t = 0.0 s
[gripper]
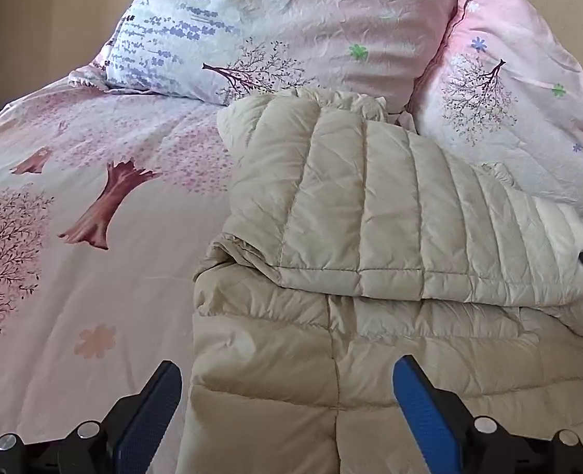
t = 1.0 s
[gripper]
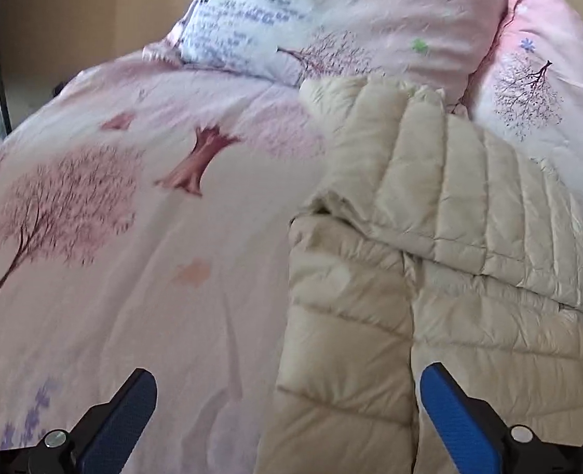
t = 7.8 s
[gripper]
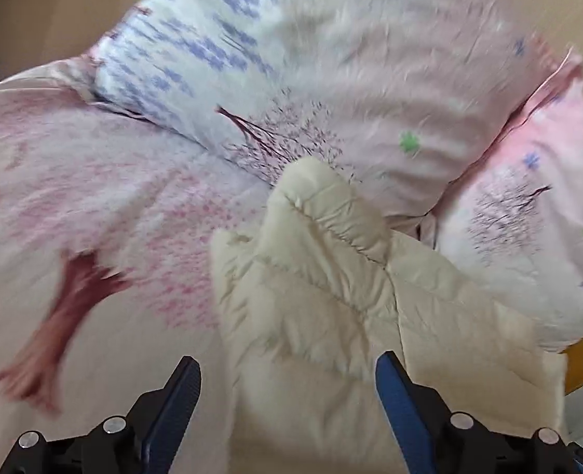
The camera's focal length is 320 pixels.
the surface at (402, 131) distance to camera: 0.281 meters
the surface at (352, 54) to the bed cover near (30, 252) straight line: 0.279 meters
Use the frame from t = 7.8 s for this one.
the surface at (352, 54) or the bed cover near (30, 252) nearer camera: the bed cover near (30, 252)
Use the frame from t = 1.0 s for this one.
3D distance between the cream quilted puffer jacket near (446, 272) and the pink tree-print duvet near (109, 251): 0.215 meters
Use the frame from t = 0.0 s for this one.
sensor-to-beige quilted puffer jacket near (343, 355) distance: 0.152 meters
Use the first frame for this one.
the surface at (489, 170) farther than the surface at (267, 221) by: 0.231 meters
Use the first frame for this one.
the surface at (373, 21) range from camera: 0.316 meters
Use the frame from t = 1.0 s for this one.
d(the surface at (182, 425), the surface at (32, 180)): 0.215 meters
